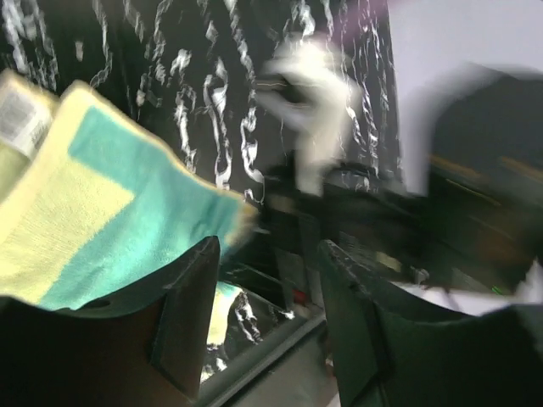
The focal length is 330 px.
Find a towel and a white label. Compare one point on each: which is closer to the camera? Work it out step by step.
Towel: at (104, 208), depth ~ 23.0 cm
White label: at (25, 120), depth ~ 20.3 cm
Comparison: 20.3 < 23.0
Closer to the camera: white label
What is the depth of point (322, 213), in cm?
18.9
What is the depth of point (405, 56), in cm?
63.6
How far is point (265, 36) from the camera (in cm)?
35.8
